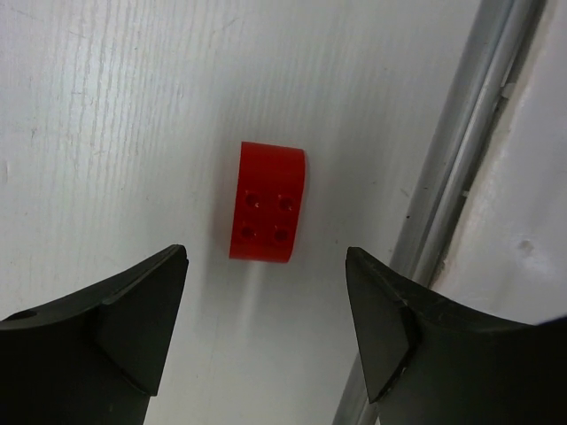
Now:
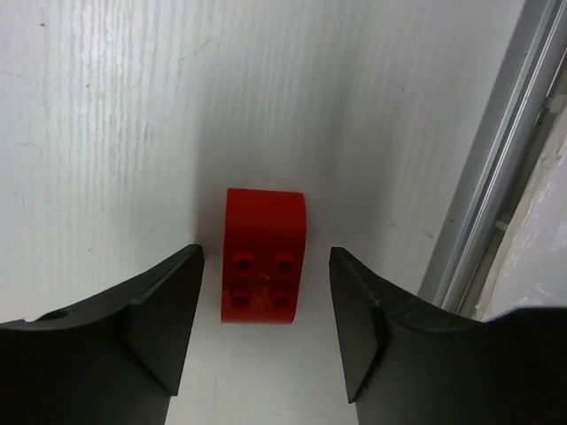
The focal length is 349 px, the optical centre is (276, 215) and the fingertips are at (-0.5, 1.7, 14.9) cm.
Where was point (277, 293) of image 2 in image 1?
[279, 226]
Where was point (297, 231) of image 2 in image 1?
[297, 179]
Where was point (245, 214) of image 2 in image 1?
[256, 163]
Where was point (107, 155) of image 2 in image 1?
[146, 106]
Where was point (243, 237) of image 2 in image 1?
[253, 179]
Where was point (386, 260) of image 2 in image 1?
[368, 214]
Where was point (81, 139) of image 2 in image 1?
[126, 92]
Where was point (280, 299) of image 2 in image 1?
[281, 231]
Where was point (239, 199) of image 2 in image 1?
[251, 151]
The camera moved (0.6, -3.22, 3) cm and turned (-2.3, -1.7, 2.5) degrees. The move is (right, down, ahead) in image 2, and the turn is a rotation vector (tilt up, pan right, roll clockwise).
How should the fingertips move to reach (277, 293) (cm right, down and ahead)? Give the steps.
In image 1: (279, 226)
Lens distortion: small
Corrected for the turn = (279, 226) rotated by (2.3, 1.7, -2.5) degrees = (290, 212)
Disparity in y = 212 - 293 = -81 px
Pixels from centre = 212 - 215 = -3 px
Depth = (focal length × move down - pixels from centre × move ahead) / disparity = (349 × (-3.22) - (-3) × 3) / (-81) = (-1123.78 - (-9)) / (-81) = -1114.78 / (-81) = 13.8 cm
Right of the camera = (x - centre x) × depth / focal length = (277 - 276) × 13.8 / 349 = 0.0 cm
Down from the camera = (y - centre y) × depth / focal length = (293 - 215) × 13.8 / 349 = 3.1 cm
From the fingertips = (right, down, depth) - fingertips = (0.0, 3.1, 13.8) - (-0.5, 1.7, 14.9) = (0.5, 1.4, -1.1) cm
Between the fingers? yes
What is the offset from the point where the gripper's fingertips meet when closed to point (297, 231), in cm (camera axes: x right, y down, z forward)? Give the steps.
In image 1: (297, 179)
Lens distortion: small
Corrected for the turn = (297, 179) rotated by (2.3, 1.7, -2.5) degrees = (306, 164)
Disparity in y = 164 - 231 = -67 px
Pixels from centre = 164 - 215 = -51 px
Depth = (focal length × move down - pixels from centre × move ahead) / disparity = (349 × (-3.22) - (-51) × 3) / (-67) = (-1123.78 - (-153)) / (-67) = -970.78 / (-67) = 14.5 cm
Right of the camera = (x - centre x) × depth / focal length = (297 - 276) × 14.5 / 349 = 0.9 cm
Down from the camera = (y - centre y) × depth / focal length = (231 - 215) × 14.5 / 349 = 0.7 cm
From the fingertips = (right, down, depth) - fingertips = (0.9, 0.7, 14.5) - (-0.5, 1.7, 14.9) = (1.4, -1.0, -0.4) cm
Between the fingers? maybe
